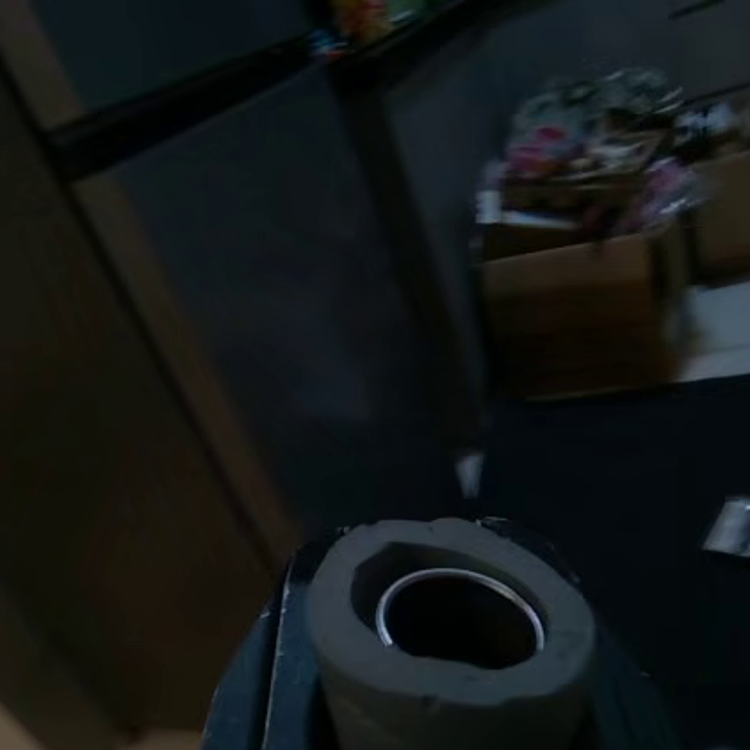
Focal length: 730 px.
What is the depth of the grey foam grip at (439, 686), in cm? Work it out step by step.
Actual size ~ 2.3 cm
Opposite edges: (323, 686), (585, 686)
Size in the image = 585 - 323 = 262 px
Distance from the camera = focal length * actual size / size in the image = 730 * 2.3 / 262 = 6.4 cm
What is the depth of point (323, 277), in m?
0.95
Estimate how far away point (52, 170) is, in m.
0.63
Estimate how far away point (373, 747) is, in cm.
6.3
